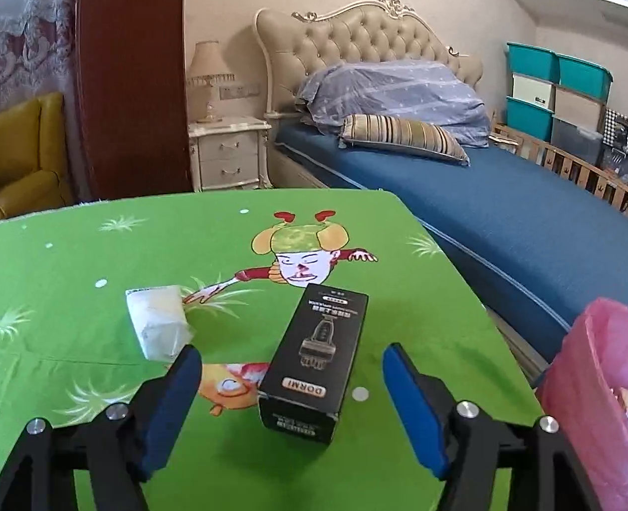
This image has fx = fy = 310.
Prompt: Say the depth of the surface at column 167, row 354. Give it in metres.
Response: It's about 0.179 metres away.

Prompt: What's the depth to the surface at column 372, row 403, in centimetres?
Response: I'd say 16.5 centimetres.

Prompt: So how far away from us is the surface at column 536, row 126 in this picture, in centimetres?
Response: 231.7 centimetres.

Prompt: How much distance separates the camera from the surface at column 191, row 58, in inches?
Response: 57.6 inches or so.

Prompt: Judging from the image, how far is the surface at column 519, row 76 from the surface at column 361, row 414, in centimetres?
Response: roughly 363.7 centimetres

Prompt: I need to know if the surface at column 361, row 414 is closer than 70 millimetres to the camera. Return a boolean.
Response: false

